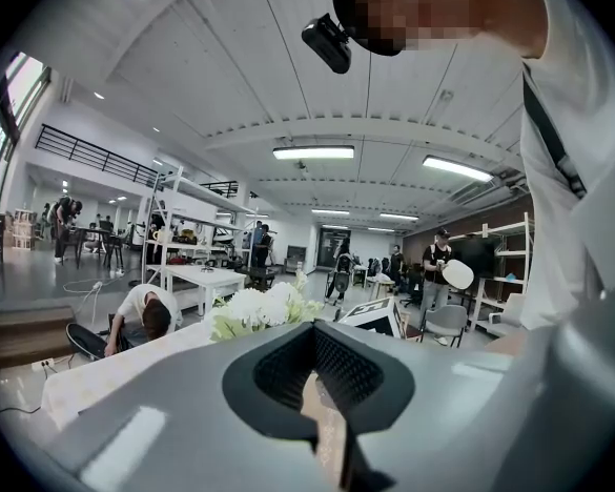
**I'd like the distance from the camera to the surface at <251, 186>.**
~4.00 meters

**Measure the straight-line distance from the surface at <316, 148> to the surface at <365, 206>.**
~3.54 meters

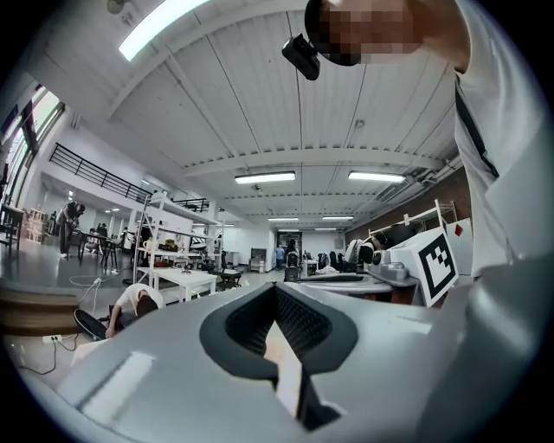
**I'd like the distance from the camera to the surface at <285, 135>.**
~1.84 meters

**Measure the straight-line distance from the surface at <222, 264> to the surface at <163, 263>.**
~1.71 meters

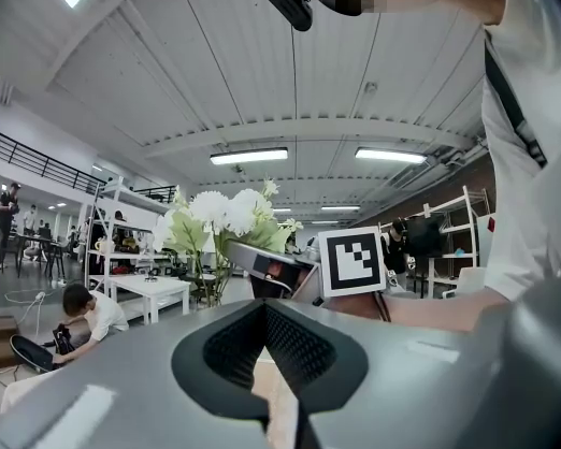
**I'd like the distance from the camera to the surface at <174, 218>.**
~0.17 meters

**Measure the straight-line distance from the surface at <142, 310> to the surface at <174, 218>.**
~2.87 meters

